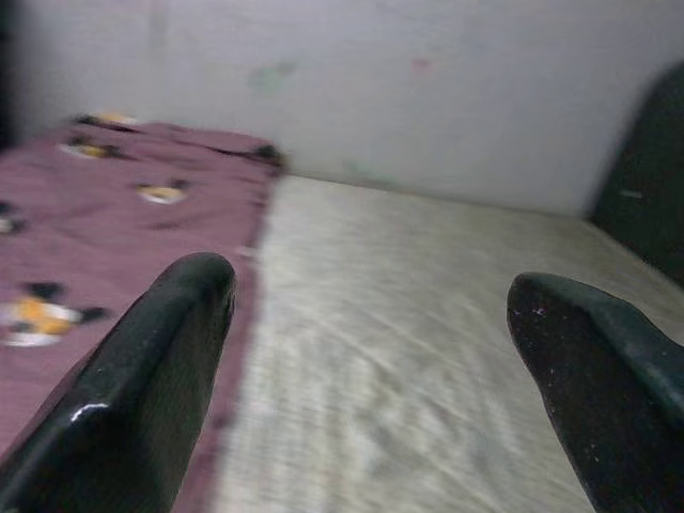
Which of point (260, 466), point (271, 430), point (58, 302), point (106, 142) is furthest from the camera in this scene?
point (106, 142)

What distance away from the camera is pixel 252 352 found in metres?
0.639

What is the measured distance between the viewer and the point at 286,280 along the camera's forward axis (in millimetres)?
825

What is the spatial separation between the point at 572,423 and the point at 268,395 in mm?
539

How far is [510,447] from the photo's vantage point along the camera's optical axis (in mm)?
577

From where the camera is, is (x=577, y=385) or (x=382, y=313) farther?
(x=382, y=313)

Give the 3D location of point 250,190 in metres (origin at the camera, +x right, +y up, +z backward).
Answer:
(-0.232, 0.160, -1.066)

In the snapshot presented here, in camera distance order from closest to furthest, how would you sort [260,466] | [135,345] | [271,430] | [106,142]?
[135,345], [260,466], [271,430], [106,142]

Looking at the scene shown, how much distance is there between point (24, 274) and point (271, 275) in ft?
1.275

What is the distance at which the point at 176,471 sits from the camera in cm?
7.4

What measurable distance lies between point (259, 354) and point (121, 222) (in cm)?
42.5

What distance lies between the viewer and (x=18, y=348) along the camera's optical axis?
539 millimetres

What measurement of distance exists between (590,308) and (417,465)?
0.510 metres

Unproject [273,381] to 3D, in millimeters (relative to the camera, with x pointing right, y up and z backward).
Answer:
(-99, -171, -598)

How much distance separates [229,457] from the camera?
484 mm

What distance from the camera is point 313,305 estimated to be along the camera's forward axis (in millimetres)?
773

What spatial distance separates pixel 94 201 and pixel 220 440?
637 mm

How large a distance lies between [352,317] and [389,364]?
12.1 cm

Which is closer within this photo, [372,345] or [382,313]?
[372,345]

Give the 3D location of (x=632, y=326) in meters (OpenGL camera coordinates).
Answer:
(0.047, -0.011, -0.071)

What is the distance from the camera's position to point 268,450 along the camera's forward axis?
50.3 cm

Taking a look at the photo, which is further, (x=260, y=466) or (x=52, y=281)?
(x=52, y=281)

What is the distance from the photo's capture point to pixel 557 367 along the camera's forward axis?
0.272 feet
